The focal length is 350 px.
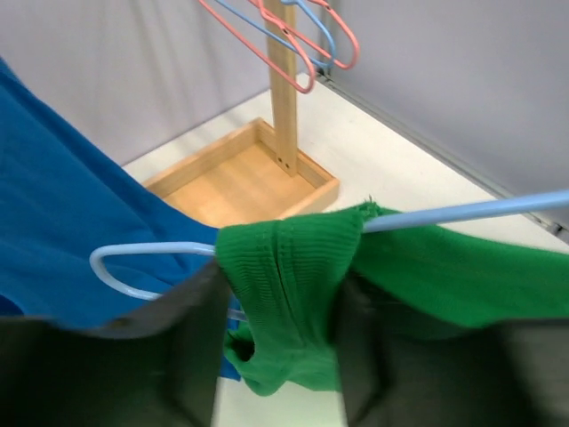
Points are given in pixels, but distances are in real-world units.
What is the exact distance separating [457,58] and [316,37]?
14.15 inches

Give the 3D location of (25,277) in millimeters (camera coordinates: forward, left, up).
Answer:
(298, 226, -52)

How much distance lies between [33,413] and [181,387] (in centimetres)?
4.3

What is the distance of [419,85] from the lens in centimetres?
73.6

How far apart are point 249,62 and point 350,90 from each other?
27.9 cm

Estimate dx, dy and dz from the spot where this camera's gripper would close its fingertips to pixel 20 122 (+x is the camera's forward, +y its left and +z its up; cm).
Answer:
(19.9, 26.8, 11.5)

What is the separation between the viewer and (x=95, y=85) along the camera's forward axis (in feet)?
1.926

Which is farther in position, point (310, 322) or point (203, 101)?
point (203, 101)

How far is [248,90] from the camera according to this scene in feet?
2.688

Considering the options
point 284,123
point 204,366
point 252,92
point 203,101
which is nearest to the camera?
point 204,366

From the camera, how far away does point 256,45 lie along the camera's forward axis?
0.751 m

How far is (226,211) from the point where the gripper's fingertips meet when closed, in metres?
0.504

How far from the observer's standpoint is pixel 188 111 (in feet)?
2.447

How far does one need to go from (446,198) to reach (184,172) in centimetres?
49.7

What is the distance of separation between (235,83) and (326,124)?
0.226 metres

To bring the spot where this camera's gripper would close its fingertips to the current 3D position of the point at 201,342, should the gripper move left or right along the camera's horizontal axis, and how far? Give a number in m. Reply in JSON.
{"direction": "left", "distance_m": 0.021}

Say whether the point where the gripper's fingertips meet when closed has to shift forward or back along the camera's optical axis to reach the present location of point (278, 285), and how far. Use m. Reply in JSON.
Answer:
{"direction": "back", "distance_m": 0.034}

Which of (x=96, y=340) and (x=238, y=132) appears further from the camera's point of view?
(x=238, y=132)

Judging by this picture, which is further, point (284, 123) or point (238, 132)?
point (238, 132)

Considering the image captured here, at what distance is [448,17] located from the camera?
24.10 inches

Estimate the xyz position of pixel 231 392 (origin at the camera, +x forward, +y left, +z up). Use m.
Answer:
(0.468, 0.074, -0.239)

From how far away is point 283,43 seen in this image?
447 mm

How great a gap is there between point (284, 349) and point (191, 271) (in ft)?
1.254

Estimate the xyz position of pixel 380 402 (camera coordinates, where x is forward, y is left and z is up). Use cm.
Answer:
(7.1, -2.0, -3.9)

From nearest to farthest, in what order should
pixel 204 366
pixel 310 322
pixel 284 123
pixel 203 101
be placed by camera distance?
pixel 204 366
pixel 310 322
pixel 284 123
pixel 203 101

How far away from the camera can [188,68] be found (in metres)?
0.681

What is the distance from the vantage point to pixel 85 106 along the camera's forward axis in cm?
59.9
